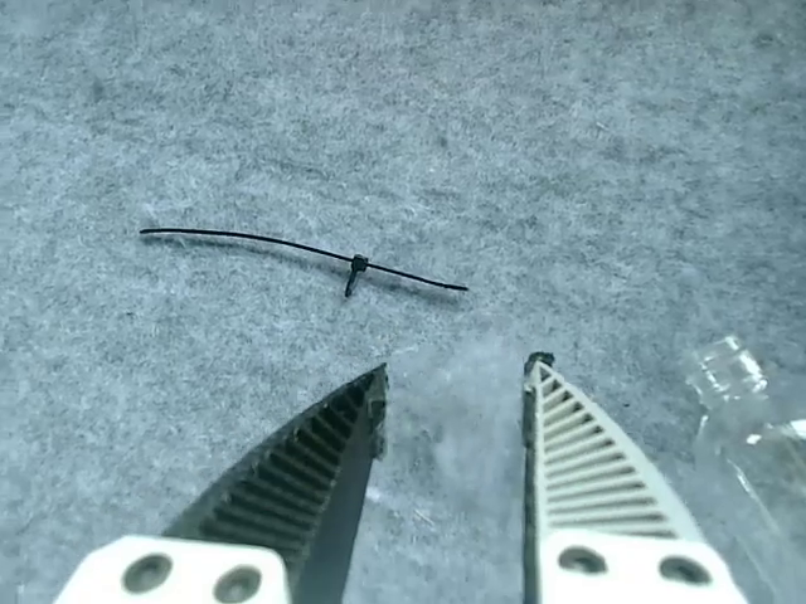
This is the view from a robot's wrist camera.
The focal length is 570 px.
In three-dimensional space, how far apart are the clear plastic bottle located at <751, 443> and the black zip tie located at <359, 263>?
roughly 12.2 cm
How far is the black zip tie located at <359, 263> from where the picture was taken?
roughly 17.6 cm
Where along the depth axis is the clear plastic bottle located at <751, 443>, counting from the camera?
roughly 15.6 cm
